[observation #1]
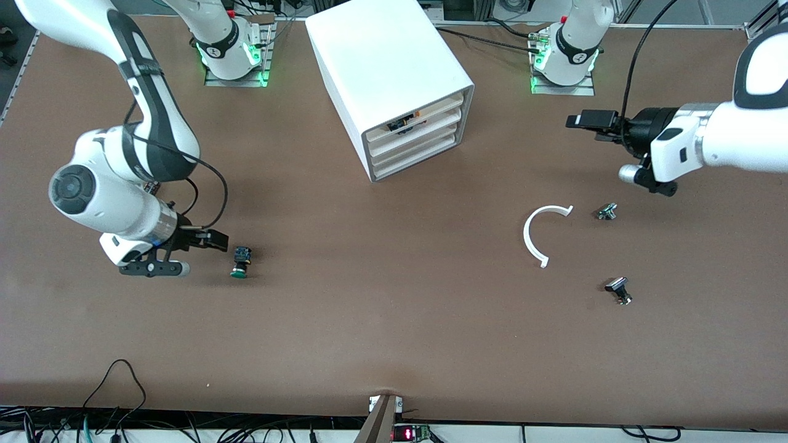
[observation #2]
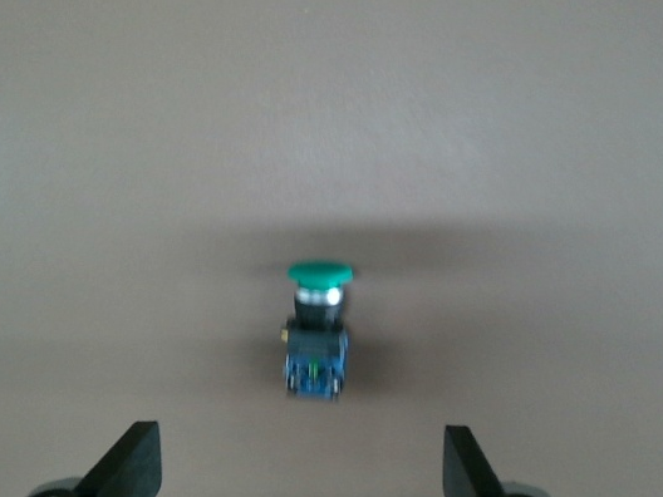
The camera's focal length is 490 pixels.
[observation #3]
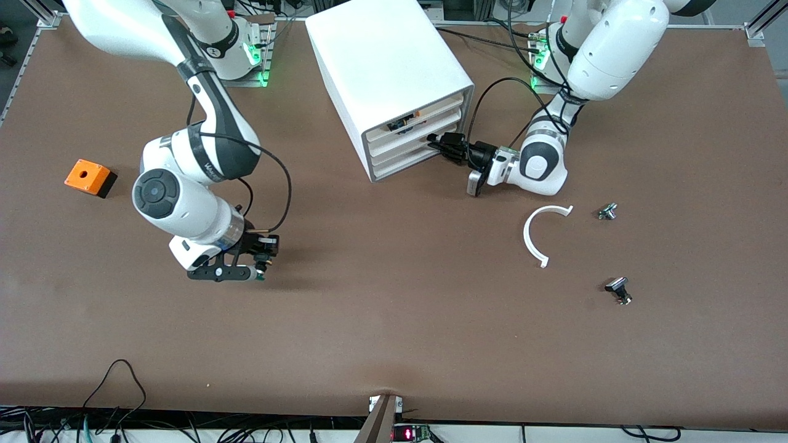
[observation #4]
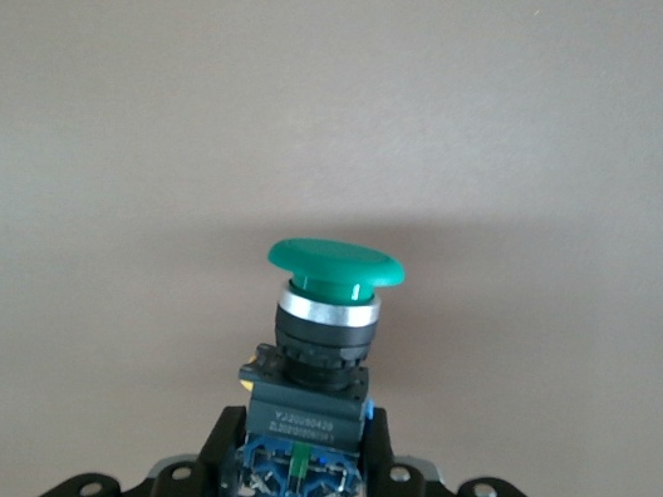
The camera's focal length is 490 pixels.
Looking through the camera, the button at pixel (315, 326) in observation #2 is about 286 millimeters away.
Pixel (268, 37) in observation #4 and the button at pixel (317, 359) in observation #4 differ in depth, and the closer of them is the button at pixel (317, 359) in observation #4.
